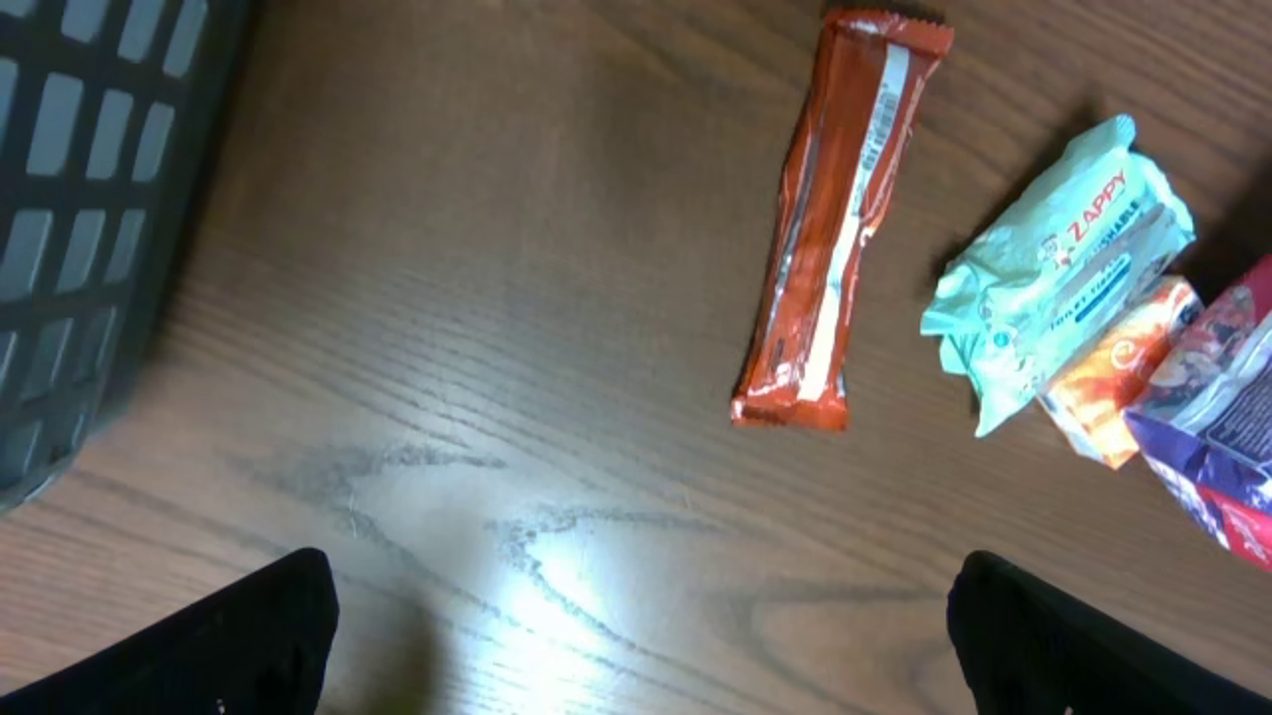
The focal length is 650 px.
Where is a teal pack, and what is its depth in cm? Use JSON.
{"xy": [1076, 249], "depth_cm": 25.4}
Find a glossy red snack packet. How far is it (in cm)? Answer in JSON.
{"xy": [881, 48], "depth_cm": 25.4}
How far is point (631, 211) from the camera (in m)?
0.28
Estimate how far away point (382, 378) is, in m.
0.28
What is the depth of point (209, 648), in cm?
7.1
